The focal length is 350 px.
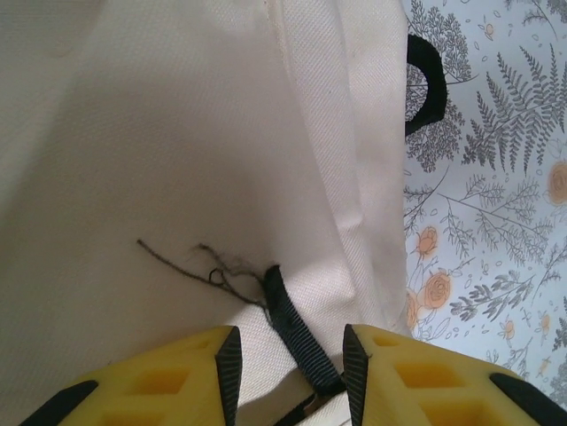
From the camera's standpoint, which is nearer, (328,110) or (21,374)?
(21,374)

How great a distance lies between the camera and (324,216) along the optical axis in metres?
0.122

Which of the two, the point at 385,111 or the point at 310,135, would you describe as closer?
the point at 310,135

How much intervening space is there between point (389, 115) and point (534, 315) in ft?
0.899

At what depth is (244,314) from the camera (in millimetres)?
106

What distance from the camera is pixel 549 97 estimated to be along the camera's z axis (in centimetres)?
29.4

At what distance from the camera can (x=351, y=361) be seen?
0.282 feet

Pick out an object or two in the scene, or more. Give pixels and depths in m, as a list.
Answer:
- student bag (177,133): 0.093 m

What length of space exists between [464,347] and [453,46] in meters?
0.224

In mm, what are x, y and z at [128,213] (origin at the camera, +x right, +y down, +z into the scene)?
(-41, 0, 90)

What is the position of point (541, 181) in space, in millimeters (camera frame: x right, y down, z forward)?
(224, -28, 299)

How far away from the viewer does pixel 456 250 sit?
10.03 inches

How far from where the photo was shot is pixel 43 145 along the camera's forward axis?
0.260 feet

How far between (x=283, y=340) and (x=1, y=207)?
0.277 ft

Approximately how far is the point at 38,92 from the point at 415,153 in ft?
0.674

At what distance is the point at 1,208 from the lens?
77mm

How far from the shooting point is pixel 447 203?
9.68 inches

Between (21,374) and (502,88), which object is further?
(502,88)
